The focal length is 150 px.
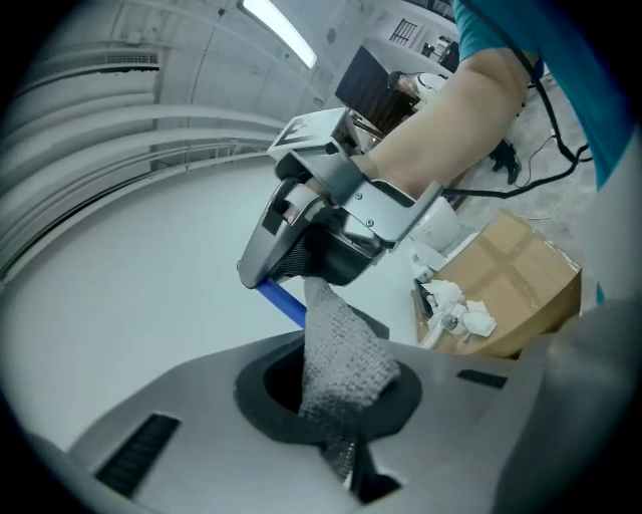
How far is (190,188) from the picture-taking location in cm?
81.6

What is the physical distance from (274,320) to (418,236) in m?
1.925

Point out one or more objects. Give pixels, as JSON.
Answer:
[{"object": "cloth", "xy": [346, 386]}]

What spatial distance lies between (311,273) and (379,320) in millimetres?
713

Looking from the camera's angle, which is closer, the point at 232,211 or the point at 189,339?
the point at 189,339

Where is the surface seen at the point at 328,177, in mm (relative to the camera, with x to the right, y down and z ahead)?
(6, -55, 100)

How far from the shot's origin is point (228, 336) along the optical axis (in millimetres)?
417

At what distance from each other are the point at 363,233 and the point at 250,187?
1294 mm

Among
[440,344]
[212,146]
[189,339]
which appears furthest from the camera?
[212,146]

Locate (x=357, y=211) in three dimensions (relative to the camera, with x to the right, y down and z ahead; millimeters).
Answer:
(27, -32, 106)

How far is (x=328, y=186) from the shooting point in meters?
0.103

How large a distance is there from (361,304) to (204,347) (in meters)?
0.698

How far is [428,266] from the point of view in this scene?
894mm

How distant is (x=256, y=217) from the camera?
0.897 meters

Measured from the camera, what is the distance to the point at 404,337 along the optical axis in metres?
0.688

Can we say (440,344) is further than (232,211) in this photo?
No

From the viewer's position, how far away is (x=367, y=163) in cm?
12.2

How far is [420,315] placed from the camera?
0.770 meters
